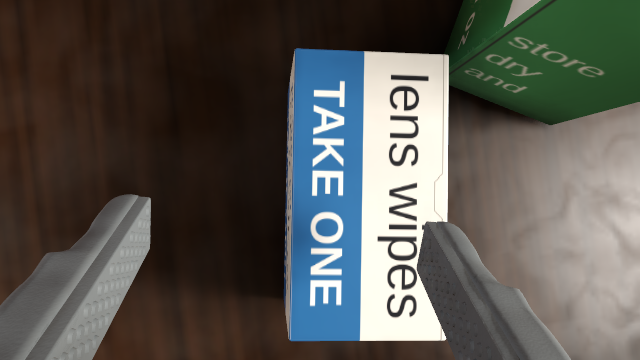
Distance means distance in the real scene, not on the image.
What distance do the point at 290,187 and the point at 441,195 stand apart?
0.194ft

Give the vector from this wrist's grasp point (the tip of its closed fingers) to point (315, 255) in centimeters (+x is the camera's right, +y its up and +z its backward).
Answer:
(0.8, -1.2, -4.0)

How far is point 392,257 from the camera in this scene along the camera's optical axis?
21.0cm

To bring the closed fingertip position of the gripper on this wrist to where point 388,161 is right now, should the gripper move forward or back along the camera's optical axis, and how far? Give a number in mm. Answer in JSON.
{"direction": "forward", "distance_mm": 44}

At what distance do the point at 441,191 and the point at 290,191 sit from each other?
5.9 cm

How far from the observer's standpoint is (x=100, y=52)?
0.29 m

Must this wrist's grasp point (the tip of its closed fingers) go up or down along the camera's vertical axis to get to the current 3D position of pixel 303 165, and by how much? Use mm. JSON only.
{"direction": "up", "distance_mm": 22}

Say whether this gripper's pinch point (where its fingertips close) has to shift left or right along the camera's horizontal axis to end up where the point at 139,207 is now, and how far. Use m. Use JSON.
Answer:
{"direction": "left", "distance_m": 0.040}

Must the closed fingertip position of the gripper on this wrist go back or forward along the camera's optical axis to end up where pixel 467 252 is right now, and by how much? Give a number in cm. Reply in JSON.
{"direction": "back", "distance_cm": 1.8}

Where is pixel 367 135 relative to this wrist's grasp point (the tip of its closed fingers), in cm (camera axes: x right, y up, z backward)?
(2.8, 3.3, -4.4)

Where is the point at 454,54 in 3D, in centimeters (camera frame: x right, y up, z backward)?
(6.7, 6.2, -27.6)

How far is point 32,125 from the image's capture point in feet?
0.93

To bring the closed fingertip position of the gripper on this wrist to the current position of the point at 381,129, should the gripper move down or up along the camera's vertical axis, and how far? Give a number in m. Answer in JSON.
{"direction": "up", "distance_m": 0.036}

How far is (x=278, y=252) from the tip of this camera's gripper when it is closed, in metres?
0.13

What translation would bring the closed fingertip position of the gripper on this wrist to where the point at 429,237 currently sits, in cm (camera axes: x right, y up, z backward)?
(4.1, 0.0, 0.5)

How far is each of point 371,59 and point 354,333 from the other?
0.10 meters

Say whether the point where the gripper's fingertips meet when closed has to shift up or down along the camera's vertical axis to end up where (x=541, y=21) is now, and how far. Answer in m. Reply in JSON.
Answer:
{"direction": "up", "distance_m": 0.072}

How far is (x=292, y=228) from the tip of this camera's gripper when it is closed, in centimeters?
4.0

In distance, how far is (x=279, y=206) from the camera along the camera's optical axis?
0.957ft

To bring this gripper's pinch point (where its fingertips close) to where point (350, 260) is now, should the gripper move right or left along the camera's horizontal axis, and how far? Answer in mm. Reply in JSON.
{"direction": "right", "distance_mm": 21}
